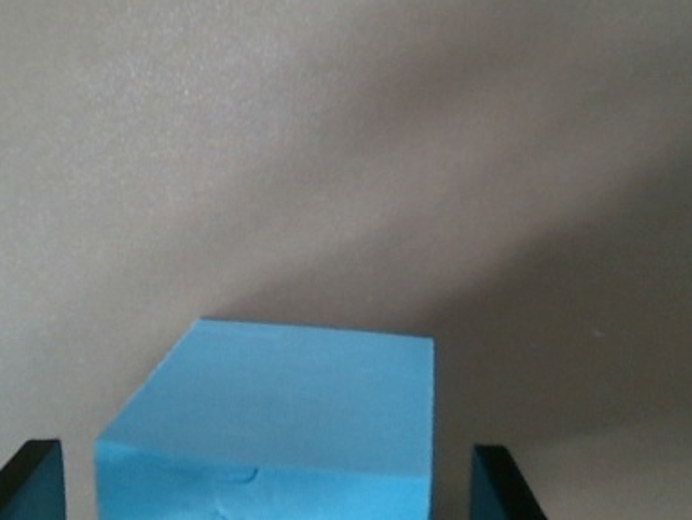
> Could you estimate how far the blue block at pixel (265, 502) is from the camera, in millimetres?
124 mm
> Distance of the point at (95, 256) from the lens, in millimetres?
182 mm
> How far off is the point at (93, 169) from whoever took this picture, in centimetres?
17.5 cm
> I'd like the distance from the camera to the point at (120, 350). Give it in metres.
0.189 m
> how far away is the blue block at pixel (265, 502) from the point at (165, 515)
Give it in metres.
0.019 m
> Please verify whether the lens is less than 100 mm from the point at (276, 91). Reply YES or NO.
NO
